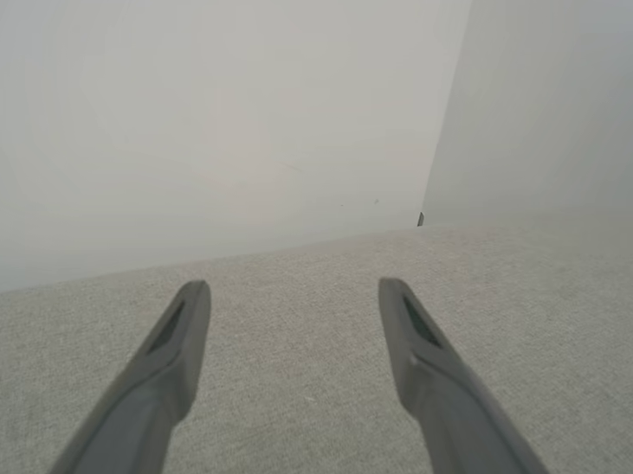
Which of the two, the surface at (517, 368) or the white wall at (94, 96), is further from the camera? white wall at (94, 96)
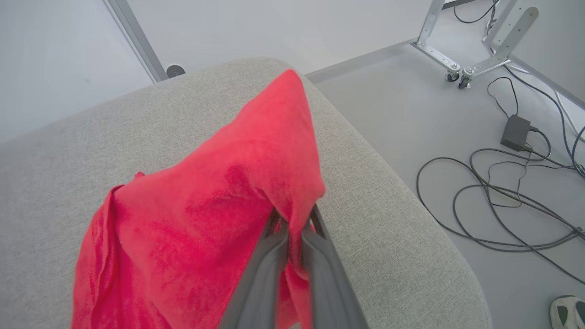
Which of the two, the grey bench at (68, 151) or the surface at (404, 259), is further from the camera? grey bench at (68, 151)
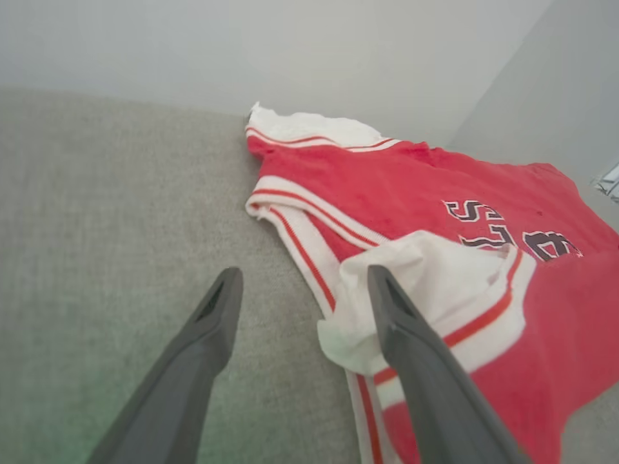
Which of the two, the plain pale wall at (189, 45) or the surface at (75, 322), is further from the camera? plain pale wall at (189, 45)
